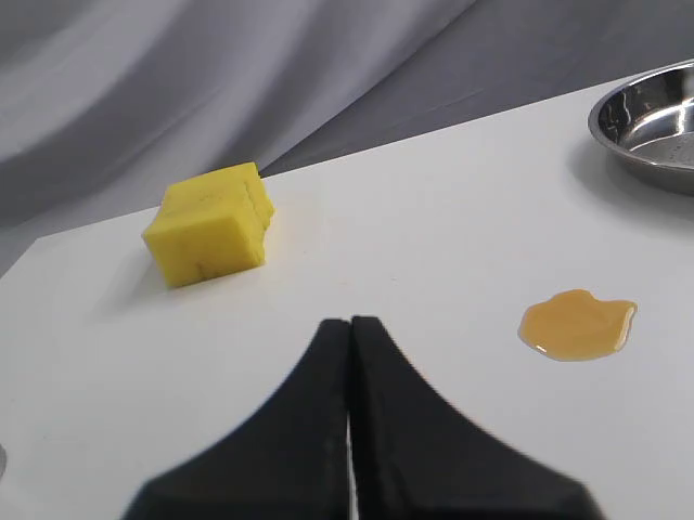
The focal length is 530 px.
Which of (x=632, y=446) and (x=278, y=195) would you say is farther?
(x=278, y=195)

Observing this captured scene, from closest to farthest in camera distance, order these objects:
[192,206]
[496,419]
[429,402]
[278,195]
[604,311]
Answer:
1. [429,402]
2. [496,419]
3. [604,311]
4. [192,206]
5. [278,195]

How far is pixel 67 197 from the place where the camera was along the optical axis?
1.205m

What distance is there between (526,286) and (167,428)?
275 millimetres

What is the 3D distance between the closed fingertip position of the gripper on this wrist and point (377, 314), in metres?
0.293

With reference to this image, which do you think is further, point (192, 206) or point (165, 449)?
point (192, 206)

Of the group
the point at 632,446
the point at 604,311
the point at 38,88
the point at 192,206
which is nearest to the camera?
the point at 632,446

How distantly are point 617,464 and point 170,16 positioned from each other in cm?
102.4

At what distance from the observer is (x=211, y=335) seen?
453 mm

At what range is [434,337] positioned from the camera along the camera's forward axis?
14.71 inches

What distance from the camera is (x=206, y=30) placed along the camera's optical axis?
1029 millimetres

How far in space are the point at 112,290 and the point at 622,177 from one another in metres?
0.511

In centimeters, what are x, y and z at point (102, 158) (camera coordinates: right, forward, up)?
(-52.0, 115.2, 16.5)

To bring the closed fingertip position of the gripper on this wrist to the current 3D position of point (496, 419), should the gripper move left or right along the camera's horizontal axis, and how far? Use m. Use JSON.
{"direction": "right", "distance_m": 0.084}

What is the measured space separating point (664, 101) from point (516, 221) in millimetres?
219

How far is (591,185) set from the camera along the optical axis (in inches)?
18.55

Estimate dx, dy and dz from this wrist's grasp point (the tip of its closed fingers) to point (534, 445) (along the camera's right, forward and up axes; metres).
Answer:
(0.099, 0.167, -0.080)

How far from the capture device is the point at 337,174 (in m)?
0.646

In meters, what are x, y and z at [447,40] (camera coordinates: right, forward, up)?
(0.201, 1.055, 0.384)

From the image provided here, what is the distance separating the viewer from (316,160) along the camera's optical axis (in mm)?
1188

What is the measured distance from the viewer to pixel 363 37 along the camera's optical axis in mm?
1044

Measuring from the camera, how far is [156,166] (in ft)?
3.845

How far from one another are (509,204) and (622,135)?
14.2cm

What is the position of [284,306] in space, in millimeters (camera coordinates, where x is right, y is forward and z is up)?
(-52, 456, -60)

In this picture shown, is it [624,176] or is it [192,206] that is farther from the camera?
[192,206]

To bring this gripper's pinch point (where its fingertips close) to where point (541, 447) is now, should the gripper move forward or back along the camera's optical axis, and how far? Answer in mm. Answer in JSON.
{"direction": "forward", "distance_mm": 165}

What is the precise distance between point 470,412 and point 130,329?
1.078ft
